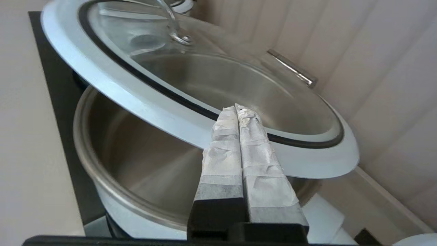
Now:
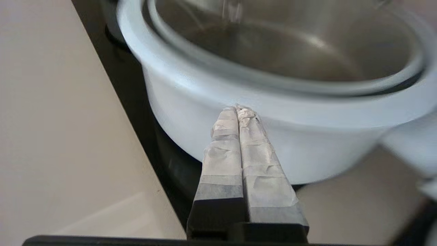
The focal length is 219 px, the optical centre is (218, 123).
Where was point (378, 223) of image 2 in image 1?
out of view
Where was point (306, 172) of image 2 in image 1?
out of view
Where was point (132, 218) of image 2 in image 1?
out of view
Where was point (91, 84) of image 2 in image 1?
[44, 151]
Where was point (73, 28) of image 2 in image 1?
[36, 85]
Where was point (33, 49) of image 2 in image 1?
out of view
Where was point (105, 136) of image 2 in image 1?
[48, 211]
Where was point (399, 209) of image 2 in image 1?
out of view
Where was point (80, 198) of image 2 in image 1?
out of view
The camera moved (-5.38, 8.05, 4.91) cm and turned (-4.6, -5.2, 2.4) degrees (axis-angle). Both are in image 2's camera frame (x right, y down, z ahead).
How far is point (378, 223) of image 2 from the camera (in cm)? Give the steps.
Same point in image 1: out of view, so can't triangulate
Depth ≈ 21.4 cm
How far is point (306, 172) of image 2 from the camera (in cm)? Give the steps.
Same point in image 1: out of view, so can't triangulate
Depth ≈ 20.7 cm
